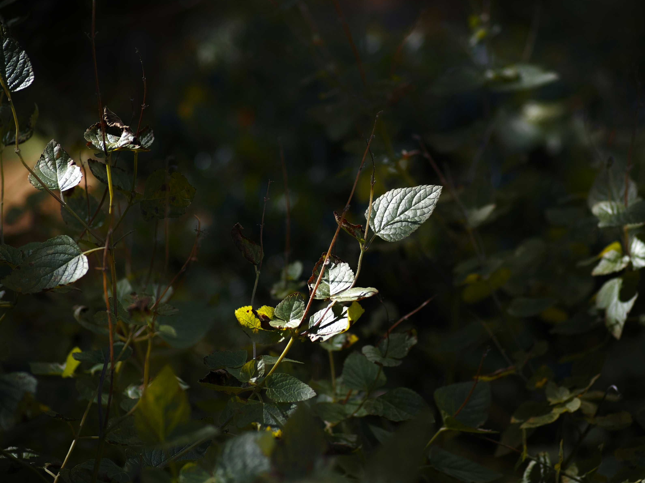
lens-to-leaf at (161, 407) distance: 45 cm
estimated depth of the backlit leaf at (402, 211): 54 cm
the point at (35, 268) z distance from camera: 50 cm
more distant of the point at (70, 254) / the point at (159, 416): the point at (70, 254)
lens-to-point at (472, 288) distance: 74 cm
